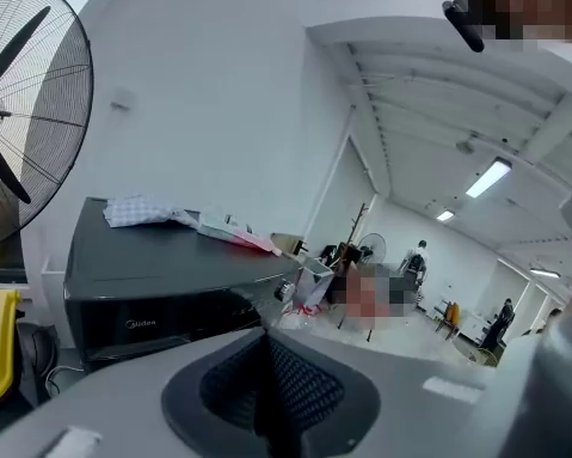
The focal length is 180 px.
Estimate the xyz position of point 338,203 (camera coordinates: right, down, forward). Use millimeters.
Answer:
(896, -431, 3055)

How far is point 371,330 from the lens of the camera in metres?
2.460

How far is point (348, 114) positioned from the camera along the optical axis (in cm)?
189.5

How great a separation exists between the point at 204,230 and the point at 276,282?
0.247 metres

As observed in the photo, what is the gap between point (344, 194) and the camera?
10.142 feet

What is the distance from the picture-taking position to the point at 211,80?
72.4 centimetres

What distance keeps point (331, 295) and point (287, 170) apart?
2.112 m

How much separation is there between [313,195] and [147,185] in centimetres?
156.3

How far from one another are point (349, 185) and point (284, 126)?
2.231 m

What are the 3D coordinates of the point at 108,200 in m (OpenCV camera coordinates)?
(-0.521, -0.097, 0.386)

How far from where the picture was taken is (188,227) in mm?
475

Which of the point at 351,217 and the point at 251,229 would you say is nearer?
the point at 251,229

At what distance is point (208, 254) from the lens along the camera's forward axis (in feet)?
1.249

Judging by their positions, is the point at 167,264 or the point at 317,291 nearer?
the point at 167,264

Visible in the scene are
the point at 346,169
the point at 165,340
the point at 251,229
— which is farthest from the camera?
the point at 346,169

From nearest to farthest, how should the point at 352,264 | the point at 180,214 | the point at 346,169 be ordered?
the point at 180,214 → the point at 352,264 → the point at 346,169

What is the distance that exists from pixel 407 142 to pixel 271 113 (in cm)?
242.4

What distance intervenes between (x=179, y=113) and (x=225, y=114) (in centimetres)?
25.2

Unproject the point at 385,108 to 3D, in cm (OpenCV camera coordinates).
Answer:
(127.7, -153.0, 195.9)

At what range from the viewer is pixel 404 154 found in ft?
9.264

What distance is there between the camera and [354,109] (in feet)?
6.245

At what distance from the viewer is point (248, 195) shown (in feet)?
4.032

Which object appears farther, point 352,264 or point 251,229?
point 352,264
